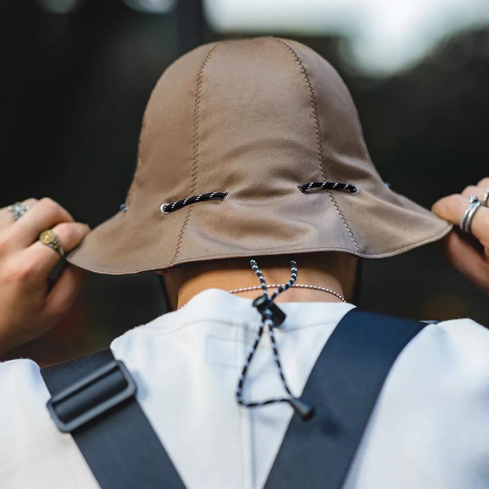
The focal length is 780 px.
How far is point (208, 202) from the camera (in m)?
0.625
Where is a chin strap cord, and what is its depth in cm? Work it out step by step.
Pixel: (273, 322)
Endpoints: (254, 259), (275, 401)
Size in the image = sqrt((275 - 254)**2 + (401 - 259)**2) = 144 px
True size ~ 9.9 cm
Distance from the camera = focal length * true size / size in the image = 780 * 9.9 / 144 = 53.6 cm
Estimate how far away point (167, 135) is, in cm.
65.6
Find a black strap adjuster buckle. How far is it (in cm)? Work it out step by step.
Pixel: (91, 396)
Endpoints: (53, 419), (129, 373)
Size in the image = sqrt((129 - 53)**2 + (419 - 373)**2) = 89 px
True size ~ 5.9 cm
Distance from the camera = focal length * true size / size in the image = 780 * 5.9 / 89 = 51.7 cm
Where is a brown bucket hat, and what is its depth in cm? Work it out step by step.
Pixel: (253, 169)
Endpoints: (136, 175), (450, 225)
Size in the image = sqrt((450 - 136)**2 + (225 - 175)**2) = 318 px
True size ~ 26.1 cm
Distance from the camera = focal length * true size / size in the image = 780 * 26.1 / 318 = 64.0 cm
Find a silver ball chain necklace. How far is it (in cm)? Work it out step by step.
Pixel: (283, 285)
Endpoints: (178, 309), (337, 292)
Size in the image = sqrt((337 - 178)**2 + (309 - 292)**2) = 160 px
True size ~ 12.4 cm
Distance from the camera = focal length * true size / size in the image = 780 * 12.4 / 160 = 60.5 cm
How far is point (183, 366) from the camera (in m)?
0.535
